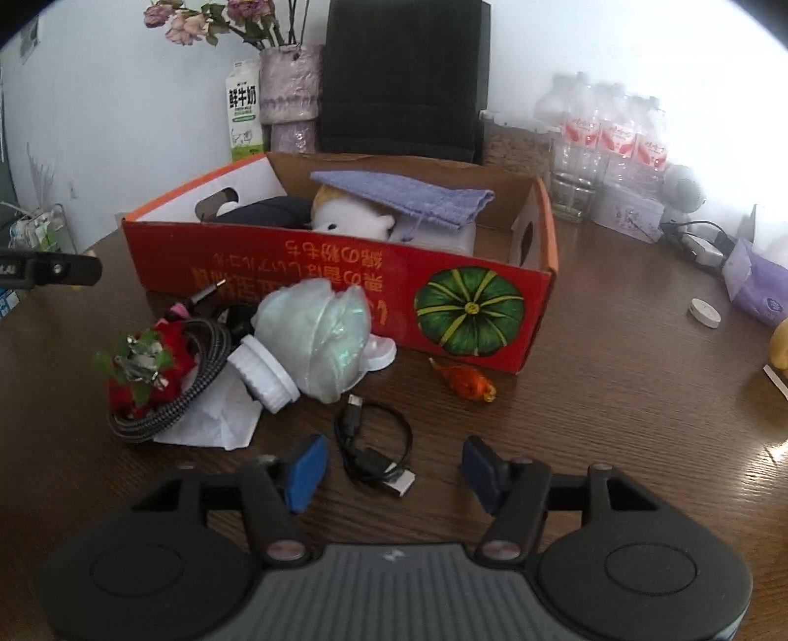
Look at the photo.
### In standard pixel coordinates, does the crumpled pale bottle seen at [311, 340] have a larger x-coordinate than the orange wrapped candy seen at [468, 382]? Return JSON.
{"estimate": "no"}

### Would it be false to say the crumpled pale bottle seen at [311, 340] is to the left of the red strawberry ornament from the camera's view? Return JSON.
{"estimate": "yes"}

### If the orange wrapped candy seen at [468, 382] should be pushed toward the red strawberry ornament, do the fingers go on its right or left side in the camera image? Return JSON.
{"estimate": "right"}

